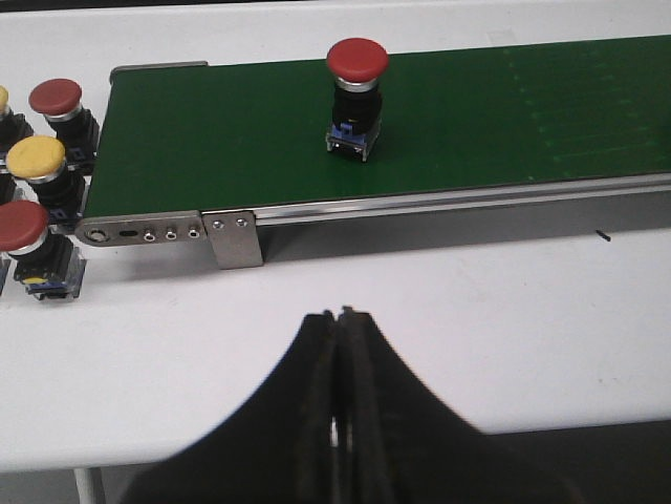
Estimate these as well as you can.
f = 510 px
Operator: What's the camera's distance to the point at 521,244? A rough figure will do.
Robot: 0.41 metres
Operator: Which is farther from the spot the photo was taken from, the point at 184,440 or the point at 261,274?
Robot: The point at 261,274
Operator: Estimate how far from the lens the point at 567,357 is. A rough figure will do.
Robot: 0.36 metres
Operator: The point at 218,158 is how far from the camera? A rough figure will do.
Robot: 0.37 metres
